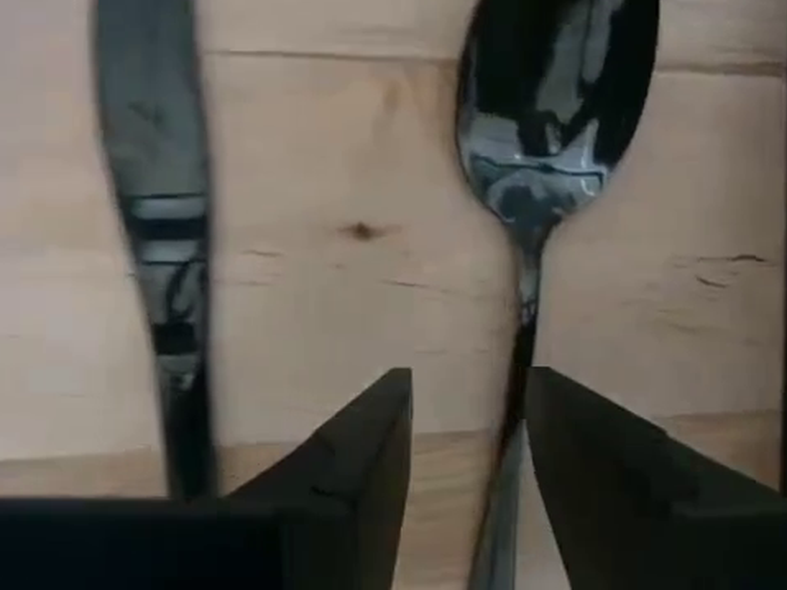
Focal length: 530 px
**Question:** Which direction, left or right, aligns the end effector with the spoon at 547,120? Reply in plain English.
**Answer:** Pretty sure it's right.

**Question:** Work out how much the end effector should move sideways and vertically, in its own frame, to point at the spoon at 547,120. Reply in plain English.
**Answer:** Go 2.0 centimetres right and 5.1 centimetres up.

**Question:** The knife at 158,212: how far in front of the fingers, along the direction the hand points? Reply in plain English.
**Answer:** Estimated 1.9 centimetres.

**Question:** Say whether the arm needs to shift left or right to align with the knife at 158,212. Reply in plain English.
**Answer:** It's left for the knife at 158,212.

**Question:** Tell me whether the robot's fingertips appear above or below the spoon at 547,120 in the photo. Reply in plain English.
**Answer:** In the photo, the robot's fingertips are below the spoon at 547,120.

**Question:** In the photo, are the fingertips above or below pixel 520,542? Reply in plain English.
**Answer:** The fingertips appear above pixel 520,542 in the photo.

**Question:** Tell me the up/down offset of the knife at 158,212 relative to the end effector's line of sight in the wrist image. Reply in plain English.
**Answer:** The knife at 158,212 is 3.2 centimetres up.

